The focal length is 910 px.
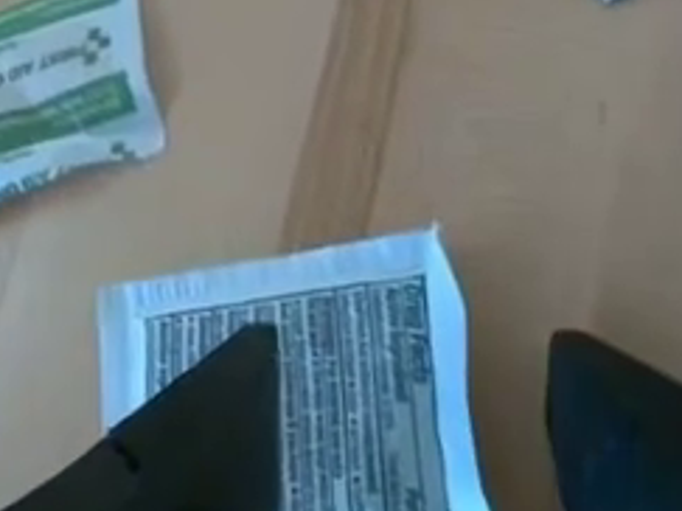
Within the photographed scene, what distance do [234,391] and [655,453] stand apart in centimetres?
3.8

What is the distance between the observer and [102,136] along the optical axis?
0.455 feet

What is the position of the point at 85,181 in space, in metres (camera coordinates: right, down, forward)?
(-0.039, -0.012, 0.139)

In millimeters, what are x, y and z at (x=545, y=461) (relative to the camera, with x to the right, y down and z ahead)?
(24, 24, 108)

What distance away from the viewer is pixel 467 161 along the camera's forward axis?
11.8 cm

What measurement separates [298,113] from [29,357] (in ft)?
0.177

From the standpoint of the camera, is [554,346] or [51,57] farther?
[51,57]

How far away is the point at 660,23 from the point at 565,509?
0.061 m

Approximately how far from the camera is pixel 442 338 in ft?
0.375

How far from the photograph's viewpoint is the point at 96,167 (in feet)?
0.454

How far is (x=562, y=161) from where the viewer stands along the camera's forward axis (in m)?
0.114

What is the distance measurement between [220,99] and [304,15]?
1.7 cm

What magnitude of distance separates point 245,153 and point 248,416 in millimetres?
55

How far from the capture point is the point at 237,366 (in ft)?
0.312

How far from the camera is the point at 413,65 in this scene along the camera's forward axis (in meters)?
0.124

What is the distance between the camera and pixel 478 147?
0.118 m

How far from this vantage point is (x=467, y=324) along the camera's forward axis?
11.4cm

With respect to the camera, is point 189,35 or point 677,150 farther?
point 189,35

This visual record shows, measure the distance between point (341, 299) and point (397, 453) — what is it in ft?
0.069

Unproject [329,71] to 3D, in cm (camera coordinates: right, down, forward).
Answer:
(-0.2, -2.6, 12.8)

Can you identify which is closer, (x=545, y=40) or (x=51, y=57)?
(x=545, y=40)
